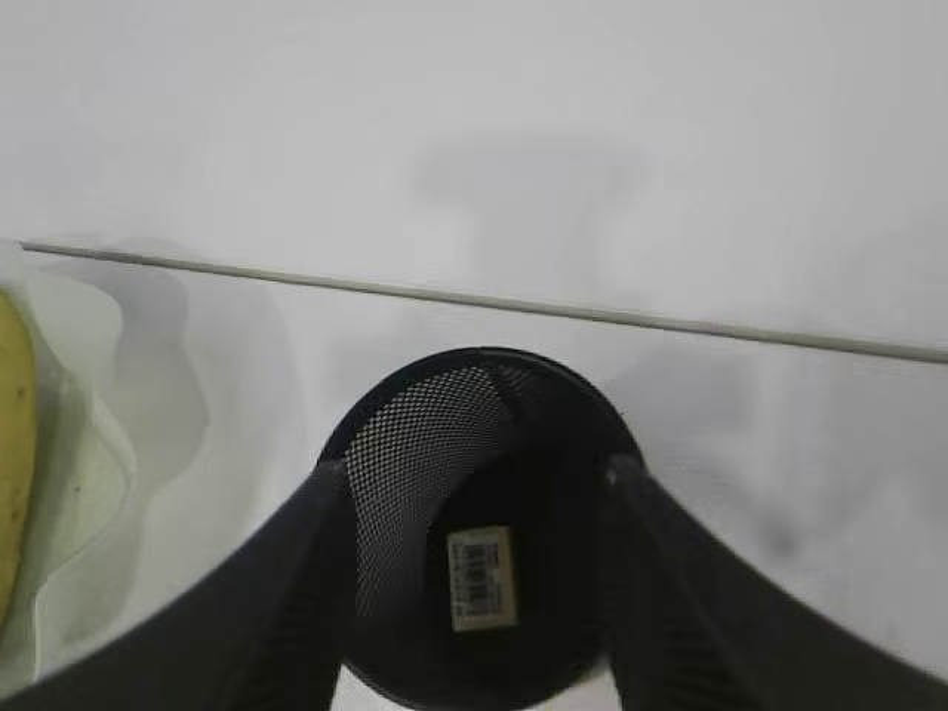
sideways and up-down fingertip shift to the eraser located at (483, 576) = 0.006 metres to the right, 0.108 metres down.
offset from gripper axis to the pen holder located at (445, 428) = 0.006 metres to the left, 0.046 metres down.
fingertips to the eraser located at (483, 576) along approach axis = 0.092 metres.
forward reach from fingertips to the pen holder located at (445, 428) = 0.089 metres.
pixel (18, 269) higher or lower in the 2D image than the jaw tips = Higher.
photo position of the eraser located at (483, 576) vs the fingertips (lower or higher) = Lower.
